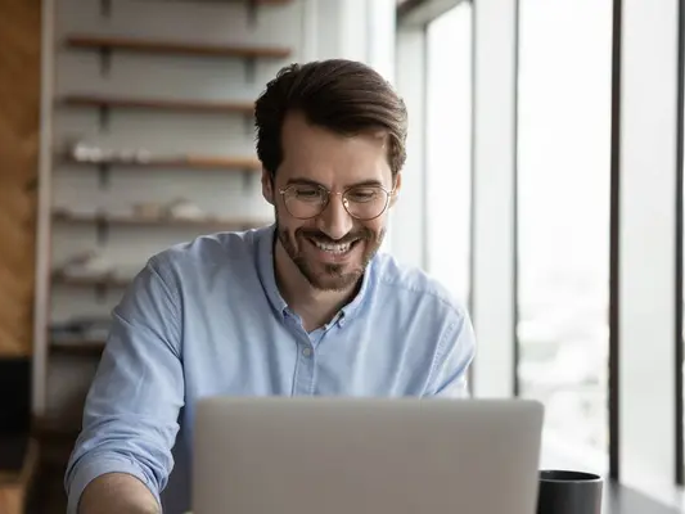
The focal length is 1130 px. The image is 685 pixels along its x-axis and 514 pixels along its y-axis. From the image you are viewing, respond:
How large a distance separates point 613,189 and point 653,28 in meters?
0.42

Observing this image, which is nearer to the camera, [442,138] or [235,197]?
[442,138]

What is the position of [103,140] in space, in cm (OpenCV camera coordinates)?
(-134, -65, 635)

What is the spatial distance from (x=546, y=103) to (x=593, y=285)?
31.6 inches

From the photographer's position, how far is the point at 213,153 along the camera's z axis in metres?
6.49

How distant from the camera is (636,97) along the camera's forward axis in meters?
2.90

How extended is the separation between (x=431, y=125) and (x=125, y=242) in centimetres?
194

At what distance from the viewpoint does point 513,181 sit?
14.3 ft

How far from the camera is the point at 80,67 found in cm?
637

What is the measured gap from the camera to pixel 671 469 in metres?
2.86

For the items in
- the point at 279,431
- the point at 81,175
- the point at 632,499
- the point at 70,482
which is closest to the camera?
the point at 279,431

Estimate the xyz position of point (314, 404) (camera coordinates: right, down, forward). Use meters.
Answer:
(-0.03, 0.14, 1.05)

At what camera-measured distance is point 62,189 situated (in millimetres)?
6345

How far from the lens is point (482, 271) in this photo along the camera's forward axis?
4540 millimetres

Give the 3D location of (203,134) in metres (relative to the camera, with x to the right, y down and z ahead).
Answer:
(-0.79, -0.70, 6.49)

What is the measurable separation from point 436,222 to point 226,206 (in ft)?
4.97

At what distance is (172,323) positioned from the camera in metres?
1.82

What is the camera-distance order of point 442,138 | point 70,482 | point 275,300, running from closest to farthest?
point 70,482
point 275,300
point 442,138

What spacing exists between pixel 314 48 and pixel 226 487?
5.70m

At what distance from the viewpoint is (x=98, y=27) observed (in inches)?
251

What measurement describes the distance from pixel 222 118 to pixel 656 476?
163 inches

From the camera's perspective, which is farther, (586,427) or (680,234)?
(586,427)
